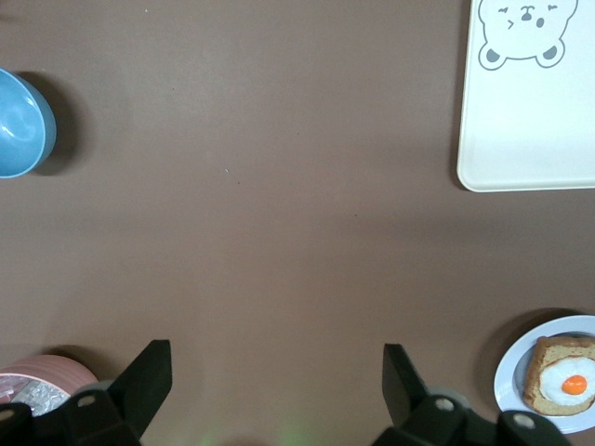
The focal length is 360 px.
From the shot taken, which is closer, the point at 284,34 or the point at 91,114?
the point at 284,34

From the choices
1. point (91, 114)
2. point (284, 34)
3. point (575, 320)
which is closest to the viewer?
point (284, 34)

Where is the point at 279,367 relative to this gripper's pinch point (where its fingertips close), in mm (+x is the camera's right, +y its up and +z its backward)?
(-24, -169, -428)

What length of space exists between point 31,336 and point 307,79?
593 mm

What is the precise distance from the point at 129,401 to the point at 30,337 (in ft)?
2.03

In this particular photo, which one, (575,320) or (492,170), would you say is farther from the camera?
(575,320)

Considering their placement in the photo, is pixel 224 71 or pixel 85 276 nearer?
pixel 224 71

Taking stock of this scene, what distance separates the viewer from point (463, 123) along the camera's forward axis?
47.0 centimetres

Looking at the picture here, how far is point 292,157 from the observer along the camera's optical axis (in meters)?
0.49

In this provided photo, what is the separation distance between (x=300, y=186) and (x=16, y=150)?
38.6 centimetres

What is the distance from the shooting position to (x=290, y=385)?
1.974 feet

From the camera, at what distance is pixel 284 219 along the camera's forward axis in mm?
516

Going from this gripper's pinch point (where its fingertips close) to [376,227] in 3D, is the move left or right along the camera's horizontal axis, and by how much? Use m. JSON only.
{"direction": "right", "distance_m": 0.120}

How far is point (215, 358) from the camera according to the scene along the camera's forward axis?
0.59m

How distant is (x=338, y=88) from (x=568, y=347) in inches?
19.41

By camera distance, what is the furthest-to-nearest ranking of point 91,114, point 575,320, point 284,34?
point 575,320
point 91,114
point 284,34

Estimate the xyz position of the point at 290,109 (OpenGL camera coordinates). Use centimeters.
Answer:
(-1.3, 15.4, -47.1)

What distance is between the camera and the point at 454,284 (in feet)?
1.78

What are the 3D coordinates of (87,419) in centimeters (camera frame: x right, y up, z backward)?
(-5.7, -5.1, -9.5)

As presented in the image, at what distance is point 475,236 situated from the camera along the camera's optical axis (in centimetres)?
51.8

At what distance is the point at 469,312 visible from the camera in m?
0.56

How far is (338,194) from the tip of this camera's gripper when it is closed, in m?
0.36

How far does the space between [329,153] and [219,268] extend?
233mm

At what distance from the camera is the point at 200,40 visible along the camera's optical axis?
44.9 cm

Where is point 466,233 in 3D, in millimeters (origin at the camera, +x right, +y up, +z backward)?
(239, -10, -517)

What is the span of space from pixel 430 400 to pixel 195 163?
450 millimetres

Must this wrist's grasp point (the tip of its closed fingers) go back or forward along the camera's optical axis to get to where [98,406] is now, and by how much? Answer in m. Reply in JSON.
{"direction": "back", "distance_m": 0.063}
